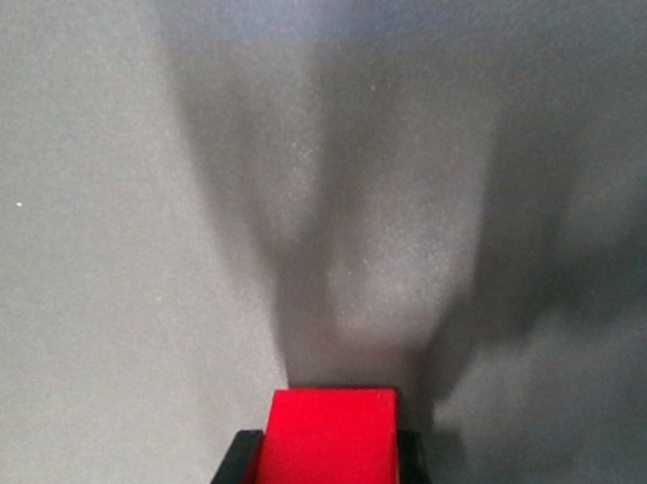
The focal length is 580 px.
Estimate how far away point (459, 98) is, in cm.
11.9
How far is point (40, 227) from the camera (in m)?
0.151
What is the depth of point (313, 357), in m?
0.164
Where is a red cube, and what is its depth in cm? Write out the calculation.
Position in the image: (327, 472)
Edge pixels: (256, 478), (397, 478)
Size in pixels = 397 - 256 = 141 px
Real size ≈ 3.4 cm
Depth = focal length · real size / size in pixels = 580 · 3.4 / 141 = 14.0 cm
